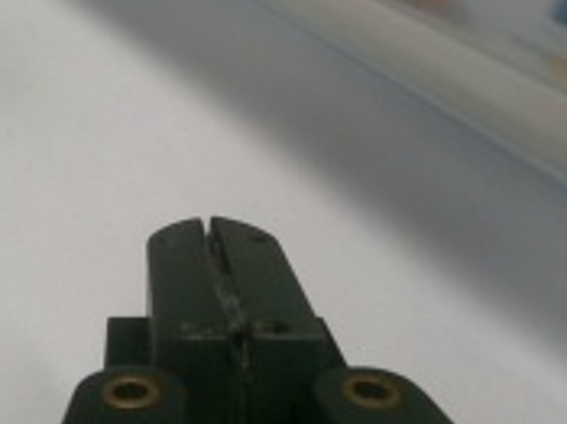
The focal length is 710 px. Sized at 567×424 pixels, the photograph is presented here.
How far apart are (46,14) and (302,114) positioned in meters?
0.108

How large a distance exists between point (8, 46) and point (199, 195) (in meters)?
0.100

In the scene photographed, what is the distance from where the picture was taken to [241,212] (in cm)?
21.4

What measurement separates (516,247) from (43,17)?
0.182 meters

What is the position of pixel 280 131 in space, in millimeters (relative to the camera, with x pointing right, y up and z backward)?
(-2, 26, -232)

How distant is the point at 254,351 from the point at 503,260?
14.5 cm

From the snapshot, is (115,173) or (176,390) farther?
(115,173)

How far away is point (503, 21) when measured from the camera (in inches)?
9.77

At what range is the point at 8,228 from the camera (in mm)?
207

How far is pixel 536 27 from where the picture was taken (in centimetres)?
24.7

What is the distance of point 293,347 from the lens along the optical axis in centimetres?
8.0

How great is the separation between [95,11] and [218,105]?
68 mm

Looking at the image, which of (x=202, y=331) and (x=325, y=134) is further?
(x=325, y=134)

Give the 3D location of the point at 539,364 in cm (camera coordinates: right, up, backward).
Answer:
(6.3, -3.9, -19.2)

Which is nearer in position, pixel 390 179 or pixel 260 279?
pixel 260 279

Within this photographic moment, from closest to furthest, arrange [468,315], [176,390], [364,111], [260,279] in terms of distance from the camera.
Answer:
1. [176,390]
2. [260,279]
3. [468,315]
4. [364,111]

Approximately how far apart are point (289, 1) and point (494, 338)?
131 mm

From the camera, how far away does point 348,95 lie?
241 mm

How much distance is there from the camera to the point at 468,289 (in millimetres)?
203

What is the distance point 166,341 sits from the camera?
3.08 inches

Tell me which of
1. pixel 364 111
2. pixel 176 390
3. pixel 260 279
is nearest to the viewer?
pixel 176 390

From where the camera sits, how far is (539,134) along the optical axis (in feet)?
0.740

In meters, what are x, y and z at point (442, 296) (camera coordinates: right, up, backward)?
(0.042, -0.023, -0.202)
